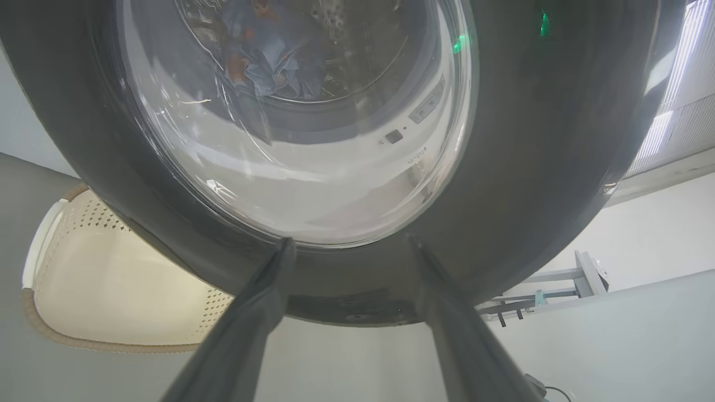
### At what distance from the camera does the point at (x=91, y=333) appear? Roughly is fine. Write numbers in words.
thirty-nine centimetres

### Okay, the point at (x=56, y=277) versus the point at (x=121, y=259): which one's closer to the camera?
the point at (x=56, y=277)

### The point at (x=177, y=322) vs the point at (x=287, y=344), which is nearer the lens?
the point at (x=177, y=322)

### What is the distance between the point at (x=99, y=316) and the point at (x=121, y=259), measured point to point? Roughly is fine. Write numbers in words.
nine centimetres

